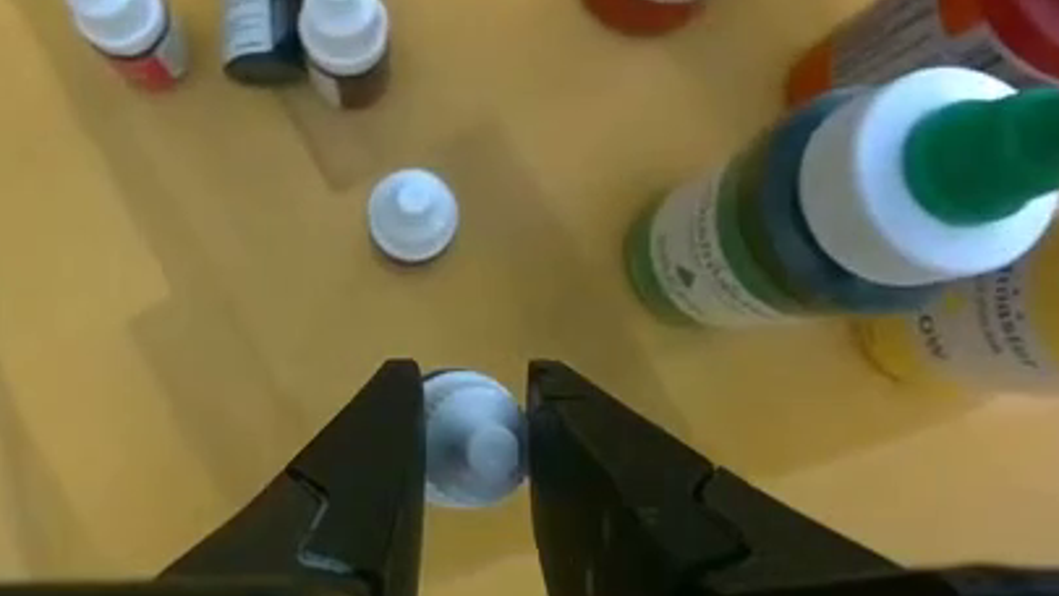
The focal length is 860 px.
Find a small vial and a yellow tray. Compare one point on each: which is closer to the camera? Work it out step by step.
Small vial: at (346, 19), depth ~ 16.3 cm
Yellow tray: at (61, 301), depth ~ 19.9 cm
Comparison: 16.3 < 19.9
Closer: small vial
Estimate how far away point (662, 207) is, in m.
0.179
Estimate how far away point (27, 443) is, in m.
0.195
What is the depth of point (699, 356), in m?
0.199
